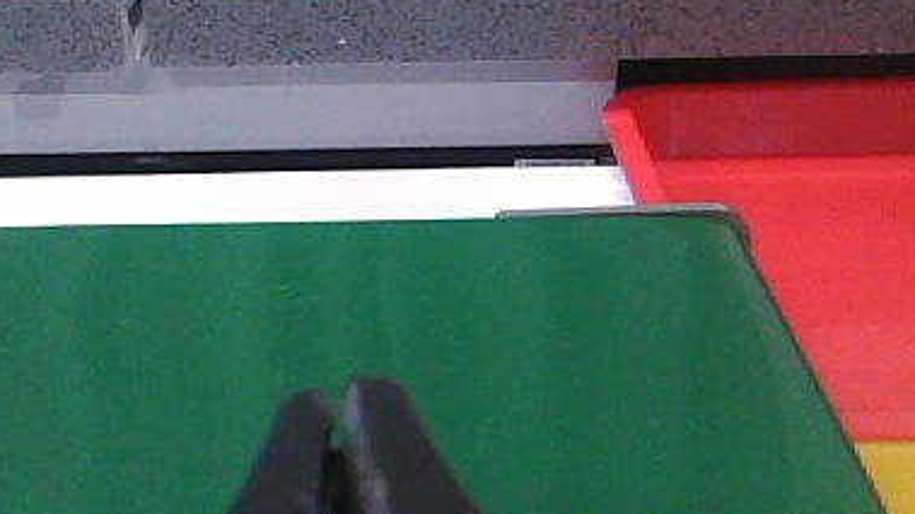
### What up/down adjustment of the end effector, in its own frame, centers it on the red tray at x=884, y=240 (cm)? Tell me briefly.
Move 13.3 centimetres down.

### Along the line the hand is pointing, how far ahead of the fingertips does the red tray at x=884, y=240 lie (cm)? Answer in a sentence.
Moving straight along its axis, the tool tip reaches the level of the red tray at x=884, y=240 after 35.1 centimetres.

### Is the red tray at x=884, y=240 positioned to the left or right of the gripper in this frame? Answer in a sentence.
For alignment with the red tray at x=884, y=240, the direction of travel is right.

